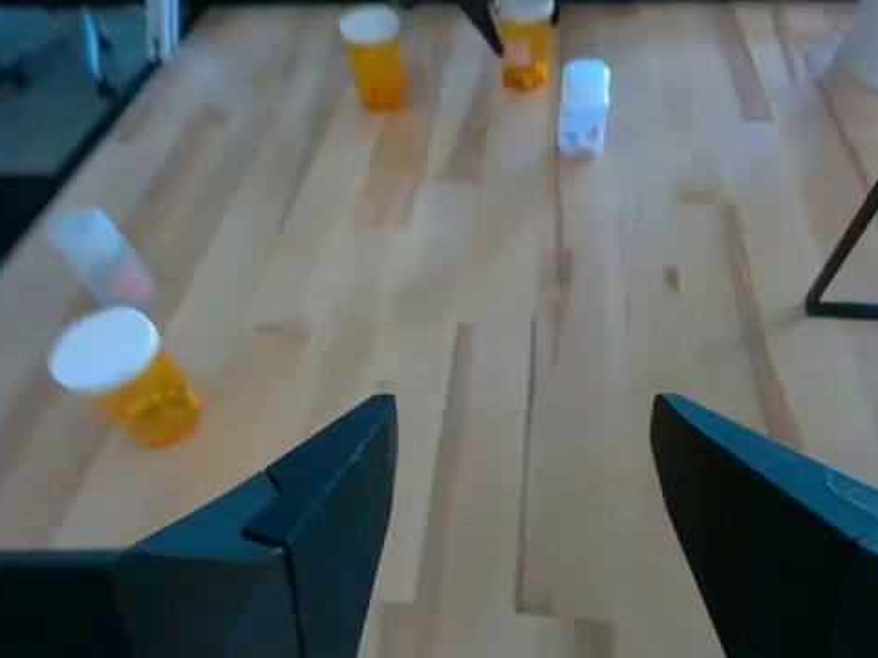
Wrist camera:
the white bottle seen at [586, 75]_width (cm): 3
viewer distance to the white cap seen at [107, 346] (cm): 27
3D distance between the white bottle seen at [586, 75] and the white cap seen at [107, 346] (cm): 32
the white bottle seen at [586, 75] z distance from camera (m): 0.40
